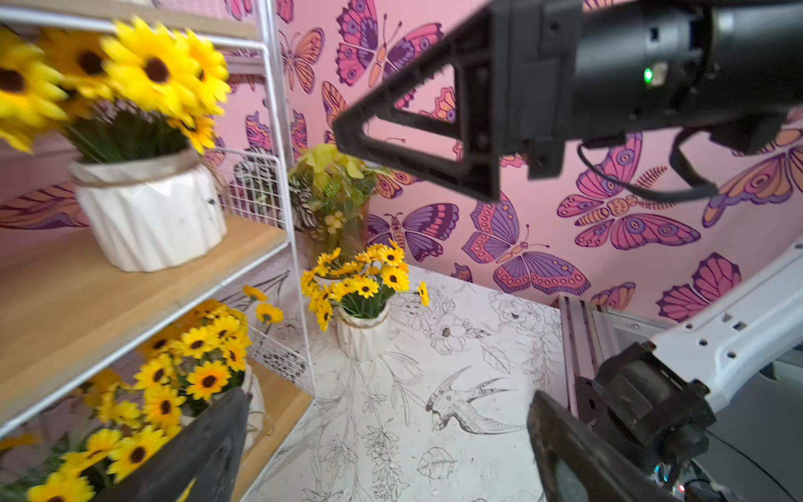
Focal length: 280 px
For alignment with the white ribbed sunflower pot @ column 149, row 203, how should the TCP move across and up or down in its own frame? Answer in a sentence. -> It's 17.3 cm left and 2.2 cm up in the gripper's frame.
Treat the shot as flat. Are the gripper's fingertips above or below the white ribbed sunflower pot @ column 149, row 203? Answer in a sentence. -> In the shot, the gripper's fingertips are below the white ribbed sunflower pot @ column 149, row 203.
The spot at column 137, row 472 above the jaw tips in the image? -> No.
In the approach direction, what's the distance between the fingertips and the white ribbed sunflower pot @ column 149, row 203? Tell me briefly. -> Around 13.3 cm forward.
